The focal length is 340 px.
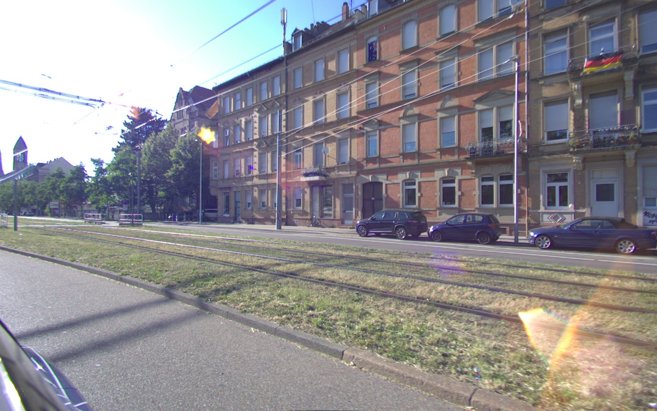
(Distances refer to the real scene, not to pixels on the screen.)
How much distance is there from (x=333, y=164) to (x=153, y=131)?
47681mm

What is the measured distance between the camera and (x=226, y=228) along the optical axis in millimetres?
32319

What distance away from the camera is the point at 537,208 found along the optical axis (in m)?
18.9

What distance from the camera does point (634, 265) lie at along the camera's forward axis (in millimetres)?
10172

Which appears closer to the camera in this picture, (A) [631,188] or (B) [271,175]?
(A) [631,188]

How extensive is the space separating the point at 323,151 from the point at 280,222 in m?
6.90

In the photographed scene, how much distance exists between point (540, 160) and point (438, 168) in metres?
5.82

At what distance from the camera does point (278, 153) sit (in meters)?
28.4

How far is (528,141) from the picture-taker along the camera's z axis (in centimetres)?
1921

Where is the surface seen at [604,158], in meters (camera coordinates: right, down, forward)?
(13.96, -2.21, 16.95)

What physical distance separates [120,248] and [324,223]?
18573 mm

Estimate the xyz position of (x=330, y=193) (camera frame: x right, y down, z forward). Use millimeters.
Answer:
(584, -941, 29591)

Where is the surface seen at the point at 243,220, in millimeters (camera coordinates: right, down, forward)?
(-8798, 1661, 37514)

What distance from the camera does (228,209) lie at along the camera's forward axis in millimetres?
39443

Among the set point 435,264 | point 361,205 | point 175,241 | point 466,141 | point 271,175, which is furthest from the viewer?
point 271,175

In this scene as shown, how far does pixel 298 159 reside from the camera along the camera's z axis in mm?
32230

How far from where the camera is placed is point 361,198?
88.6 ft

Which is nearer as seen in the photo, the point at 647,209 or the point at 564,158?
the point at 647,209

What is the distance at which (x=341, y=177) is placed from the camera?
28077 millimetres

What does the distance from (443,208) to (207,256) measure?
17.0 metres

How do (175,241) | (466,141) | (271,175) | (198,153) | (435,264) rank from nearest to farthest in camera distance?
(435,264) → (175,241) → (466,141) → (271,175) → (198,153)

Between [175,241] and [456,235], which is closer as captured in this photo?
[175,241]

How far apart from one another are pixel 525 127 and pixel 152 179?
52.5 meters
